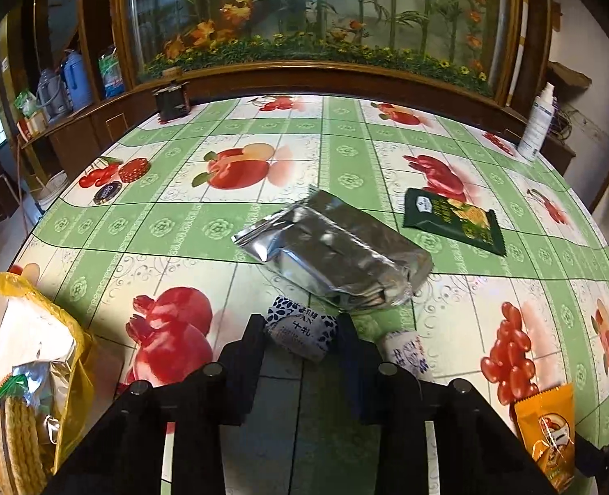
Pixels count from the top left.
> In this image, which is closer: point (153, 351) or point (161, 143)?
point (153, 351)
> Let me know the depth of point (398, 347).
~10.5 cm
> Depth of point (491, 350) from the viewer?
~11.2 cm
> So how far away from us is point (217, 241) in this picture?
~16.5 cm
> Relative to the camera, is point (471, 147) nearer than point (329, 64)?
yes
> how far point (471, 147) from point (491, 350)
~31.5 cm
